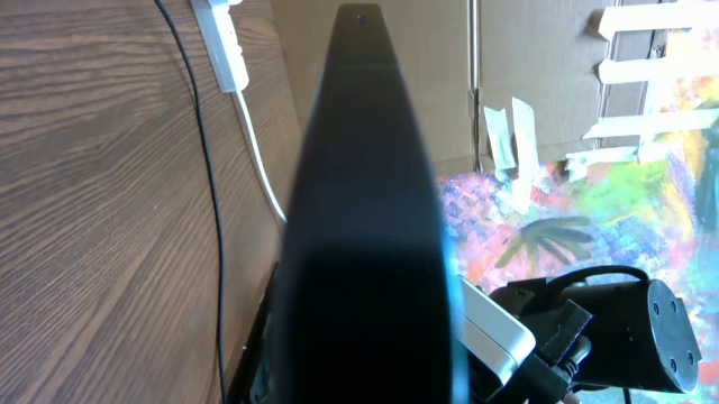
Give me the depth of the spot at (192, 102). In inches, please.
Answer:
16.1
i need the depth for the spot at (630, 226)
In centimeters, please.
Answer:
107.4
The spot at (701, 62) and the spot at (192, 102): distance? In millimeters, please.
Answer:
1115
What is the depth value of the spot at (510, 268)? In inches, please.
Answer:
45.1
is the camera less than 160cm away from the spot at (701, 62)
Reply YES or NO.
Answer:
YES.
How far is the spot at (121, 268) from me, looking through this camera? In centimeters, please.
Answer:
27.5
